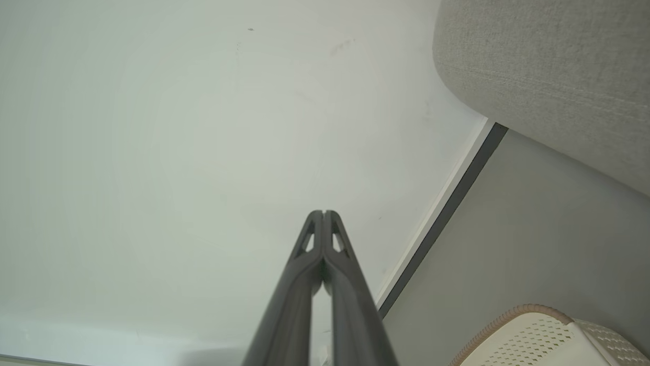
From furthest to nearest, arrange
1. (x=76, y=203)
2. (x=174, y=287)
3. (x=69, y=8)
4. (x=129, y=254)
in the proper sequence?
(x=174, y=287), (x=129, y=254), (x=76, y=203), (x=69, y=8)

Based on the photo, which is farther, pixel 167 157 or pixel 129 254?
pixel 129 254

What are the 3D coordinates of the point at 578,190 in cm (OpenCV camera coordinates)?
(44.6, 1.3, 42.8)

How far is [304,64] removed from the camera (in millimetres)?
509

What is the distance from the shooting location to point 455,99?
56.6cm

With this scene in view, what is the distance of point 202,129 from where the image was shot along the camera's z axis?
21.68 inches

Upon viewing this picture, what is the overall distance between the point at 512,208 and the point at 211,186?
0.69 meters

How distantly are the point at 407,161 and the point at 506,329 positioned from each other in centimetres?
39.0

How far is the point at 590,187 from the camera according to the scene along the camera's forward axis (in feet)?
1.35

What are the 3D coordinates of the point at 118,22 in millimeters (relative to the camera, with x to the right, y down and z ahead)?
(-362, -281, 448)

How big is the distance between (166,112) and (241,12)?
244 millimetres

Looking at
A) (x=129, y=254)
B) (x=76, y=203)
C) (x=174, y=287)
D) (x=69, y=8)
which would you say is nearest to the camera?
(x=69, y=8)

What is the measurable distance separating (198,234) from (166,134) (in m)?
0.27

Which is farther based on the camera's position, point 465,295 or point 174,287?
point 174,287

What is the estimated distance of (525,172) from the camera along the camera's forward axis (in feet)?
1.76

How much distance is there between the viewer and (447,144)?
61.8 centimetres

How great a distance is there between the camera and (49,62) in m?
0.46

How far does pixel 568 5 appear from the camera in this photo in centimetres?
17.1

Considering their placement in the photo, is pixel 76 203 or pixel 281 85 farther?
pixel 76 203

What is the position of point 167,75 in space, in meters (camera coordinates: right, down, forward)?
(-0.300, -0.205, 0.496)

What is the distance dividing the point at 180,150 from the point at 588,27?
0.64m

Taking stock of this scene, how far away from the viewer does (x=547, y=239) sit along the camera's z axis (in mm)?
459

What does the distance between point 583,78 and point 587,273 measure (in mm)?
395
